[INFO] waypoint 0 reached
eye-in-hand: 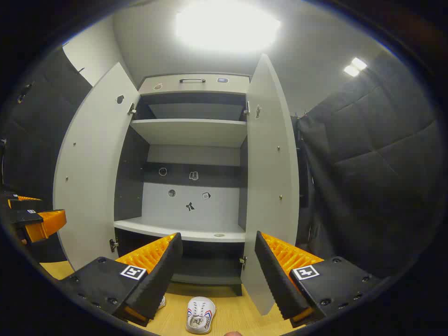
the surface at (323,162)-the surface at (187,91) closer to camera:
surface at (187,91)
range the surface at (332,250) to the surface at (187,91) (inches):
52.2
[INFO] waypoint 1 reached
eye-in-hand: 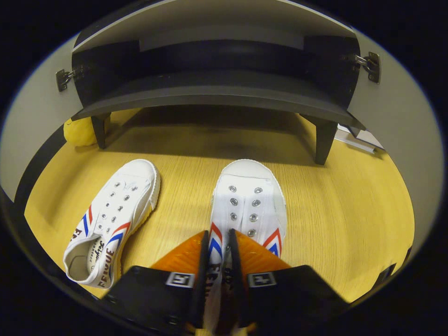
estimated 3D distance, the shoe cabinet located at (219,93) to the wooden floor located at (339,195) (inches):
9.9
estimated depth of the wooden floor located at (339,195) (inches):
7.5
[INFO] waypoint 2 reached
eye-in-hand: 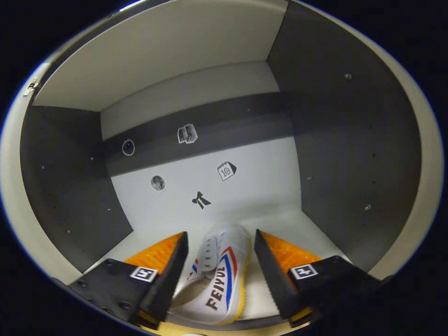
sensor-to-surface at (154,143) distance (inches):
11.6
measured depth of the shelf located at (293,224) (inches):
11.5
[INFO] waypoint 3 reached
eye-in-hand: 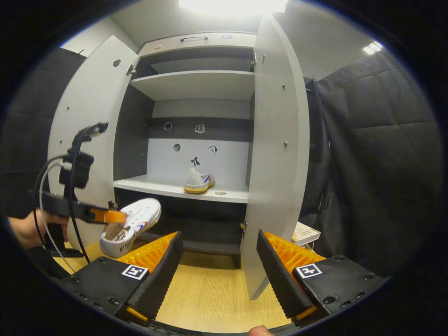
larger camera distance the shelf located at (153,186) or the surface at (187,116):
surface at (187,116)
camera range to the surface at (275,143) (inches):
8.8
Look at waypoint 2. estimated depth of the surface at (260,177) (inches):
11.9
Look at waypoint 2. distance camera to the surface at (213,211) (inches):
12.5
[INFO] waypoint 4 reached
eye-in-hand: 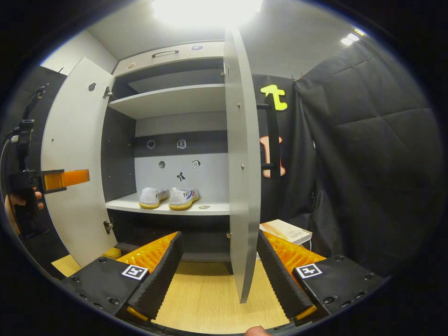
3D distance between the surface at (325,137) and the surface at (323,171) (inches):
10.0
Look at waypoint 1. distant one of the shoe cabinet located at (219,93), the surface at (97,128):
surface at (97,128)
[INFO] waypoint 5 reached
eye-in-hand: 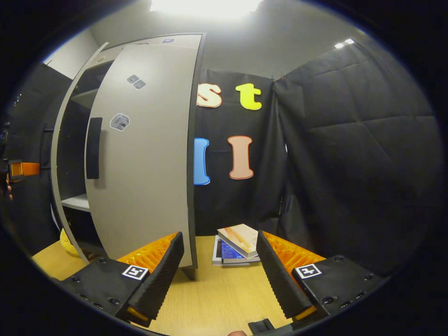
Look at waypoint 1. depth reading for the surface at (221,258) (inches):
4.0
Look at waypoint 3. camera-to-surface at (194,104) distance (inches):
25.1
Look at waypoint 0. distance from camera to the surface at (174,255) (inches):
4.3
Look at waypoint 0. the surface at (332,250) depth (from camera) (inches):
25.2
